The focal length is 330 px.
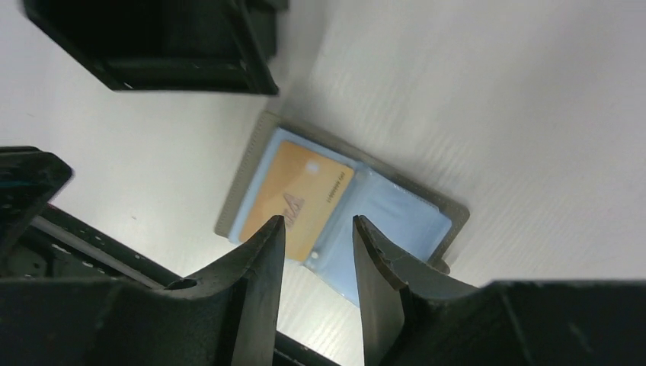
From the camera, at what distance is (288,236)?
0.794 ft

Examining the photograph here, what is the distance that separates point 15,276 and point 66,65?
21.5 centimetres

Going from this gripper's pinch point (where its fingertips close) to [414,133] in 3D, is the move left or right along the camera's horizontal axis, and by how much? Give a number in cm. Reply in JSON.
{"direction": "right", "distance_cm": 6.3}

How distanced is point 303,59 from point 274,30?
0.026 metres

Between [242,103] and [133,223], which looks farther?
[133,223]

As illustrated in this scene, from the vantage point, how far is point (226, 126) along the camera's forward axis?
245 millimetres

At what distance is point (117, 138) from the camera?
26.9cm

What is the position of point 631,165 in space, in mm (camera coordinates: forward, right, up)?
(196, 186, 12)

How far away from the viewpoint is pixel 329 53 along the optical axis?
0.704ft

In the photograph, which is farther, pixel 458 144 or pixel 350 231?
pixel 350 231

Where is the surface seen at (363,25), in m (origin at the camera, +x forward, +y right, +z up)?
(0.205, 0.027, 0.099)

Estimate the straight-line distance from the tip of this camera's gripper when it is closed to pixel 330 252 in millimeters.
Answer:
104

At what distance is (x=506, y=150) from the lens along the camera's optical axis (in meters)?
0.209

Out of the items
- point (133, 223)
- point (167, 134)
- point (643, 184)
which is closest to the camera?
point (643, 184)

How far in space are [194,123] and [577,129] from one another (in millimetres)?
257

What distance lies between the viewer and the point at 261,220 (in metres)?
0.235

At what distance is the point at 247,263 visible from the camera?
0.090 metres

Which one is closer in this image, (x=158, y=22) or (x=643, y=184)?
(x=643, y=184)

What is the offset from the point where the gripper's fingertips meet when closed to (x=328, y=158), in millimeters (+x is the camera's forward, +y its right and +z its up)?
(68, 6, 33)

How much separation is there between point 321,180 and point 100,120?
193mm

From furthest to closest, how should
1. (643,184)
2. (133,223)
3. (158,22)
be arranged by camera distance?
1. (133,223)
2. (158,22)
3. (643,184)

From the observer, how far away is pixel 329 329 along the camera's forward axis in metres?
0.280

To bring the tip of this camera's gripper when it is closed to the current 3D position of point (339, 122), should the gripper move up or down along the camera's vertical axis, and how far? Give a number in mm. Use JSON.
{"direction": "up", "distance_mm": 59}

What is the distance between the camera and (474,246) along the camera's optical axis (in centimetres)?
23.1

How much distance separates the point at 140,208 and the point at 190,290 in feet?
0.832

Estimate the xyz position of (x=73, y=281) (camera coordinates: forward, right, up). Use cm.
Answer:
(3.5, -2.6, -1.0)

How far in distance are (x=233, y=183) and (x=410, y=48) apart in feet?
0.521
